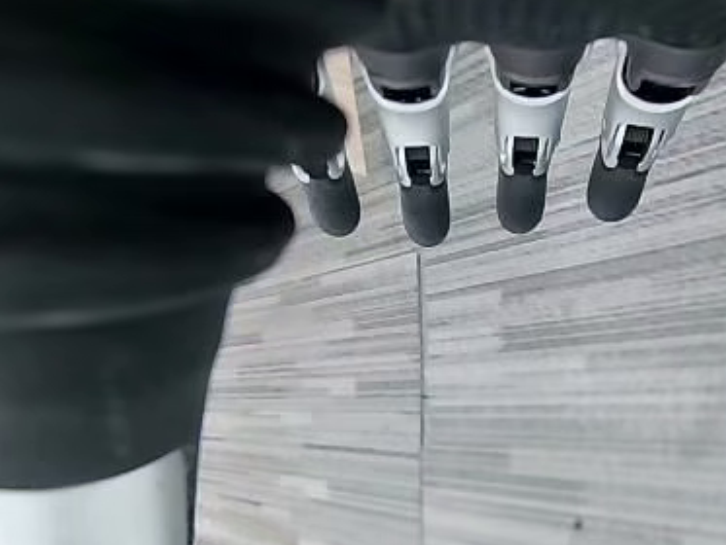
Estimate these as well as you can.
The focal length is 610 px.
camera depth of the spot at column 561, row 363 (centimeters)	73.4
closest to lens, the spot at column 220, row 444 or the spot at column 18, row 374	spot at column 18, row 374
the spot at column 374, row 435 camera depth (centimeters)	99.3
the spot at column 215, row 254 z-depth (centimeters)	6.2
the spot at column 516, row 341 z-depth (centimeters)	78.9
the spot at column 526, row 361 observed depth (centimeters)	77.4
